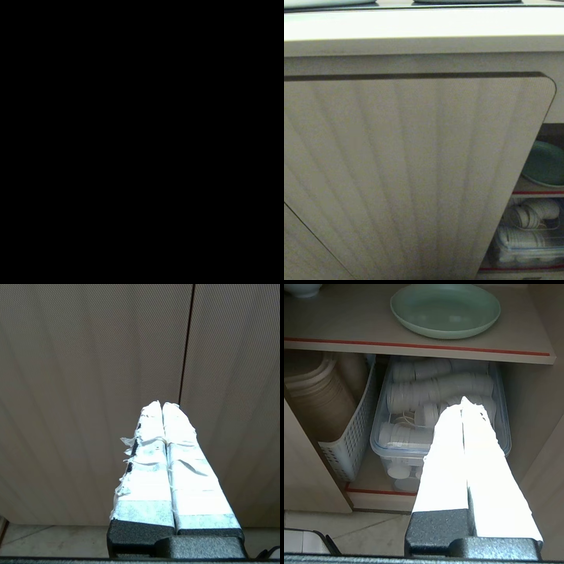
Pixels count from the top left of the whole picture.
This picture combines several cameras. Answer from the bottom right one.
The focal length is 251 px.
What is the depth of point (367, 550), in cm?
68.0
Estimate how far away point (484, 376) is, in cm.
68.9
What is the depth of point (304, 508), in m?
0.680
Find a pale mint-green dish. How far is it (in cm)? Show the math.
Position in the image: (445, 309)
Opposite edges: (392, 311), (500, 311)
Apparent size = 500 - 392 = 108 px
Actual size ~ 19.5 cm
Depth = focal length * actual size / apparent size = 251 * 19.5 / 108 = 45.3 cm
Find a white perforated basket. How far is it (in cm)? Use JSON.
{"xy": [346, 451], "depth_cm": 61.2}
